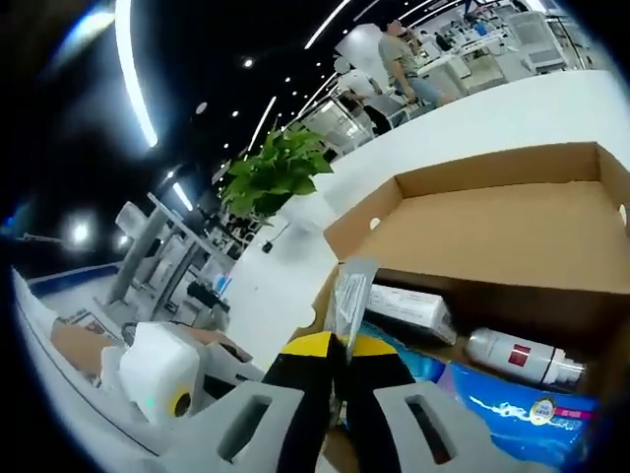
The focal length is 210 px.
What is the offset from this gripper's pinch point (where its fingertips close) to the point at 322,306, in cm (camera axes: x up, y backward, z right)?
(-1.9, -9.6, -1.9)

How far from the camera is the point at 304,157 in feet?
1.759

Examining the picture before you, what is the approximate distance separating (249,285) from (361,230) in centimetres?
72.2

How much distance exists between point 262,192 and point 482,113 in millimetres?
637

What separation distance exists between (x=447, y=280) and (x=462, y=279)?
0.043 ft

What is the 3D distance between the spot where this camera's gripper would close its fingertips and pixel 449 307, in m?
0.088

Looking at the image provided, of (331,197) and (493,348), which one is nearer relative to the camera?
(493,348)

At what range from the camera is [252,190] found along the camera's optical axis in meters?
0.556

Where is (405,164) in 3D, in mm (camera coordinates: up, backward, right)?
(203, -499, 200)

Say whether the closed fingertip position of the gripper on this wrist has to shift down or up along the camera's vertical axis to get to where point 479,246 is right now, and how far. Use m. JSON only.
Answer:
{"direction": "up", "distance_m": 0.051}

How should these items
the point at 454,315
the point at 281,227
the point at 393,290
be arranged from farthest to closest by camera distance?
the point at 281,227 > the point at 393,290 > the point at 454,315

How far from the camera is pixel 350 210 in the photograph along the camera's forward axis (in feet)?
0.838

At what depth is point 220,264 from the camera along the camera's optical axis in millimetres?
2169

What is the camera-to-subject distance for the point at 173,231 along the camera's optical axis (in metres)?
2.473

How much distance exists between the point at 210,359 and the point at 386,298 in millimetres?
162

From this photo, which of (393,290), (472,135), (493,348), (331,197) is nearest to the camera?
(493,348)

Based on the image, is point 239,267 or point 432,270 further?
point 239,267

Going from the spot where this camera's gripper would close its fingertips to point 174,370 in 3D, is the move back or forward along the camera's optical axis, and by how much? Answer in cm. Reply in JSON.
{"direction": "back", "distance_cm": 3.2}

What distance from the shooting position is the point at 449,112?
0.492 metres

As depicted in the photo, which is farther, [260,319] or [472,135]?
[260,319]

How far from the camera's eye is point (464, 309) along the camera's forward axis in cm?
13.3

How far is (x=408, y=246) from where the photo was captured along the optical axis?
18.4cm

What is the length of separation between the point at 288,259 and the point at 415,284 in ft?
1.807

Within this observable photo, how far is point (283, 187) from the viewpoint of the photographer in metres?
0.540

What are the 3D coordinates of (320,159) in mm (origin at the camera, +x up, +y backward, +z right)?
(235, -566, -26)

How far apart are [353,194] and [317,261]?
0.244 metres

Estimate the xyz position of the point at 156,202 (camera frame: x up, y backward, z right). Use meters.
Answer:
(0.407, -1.615, -1.852)
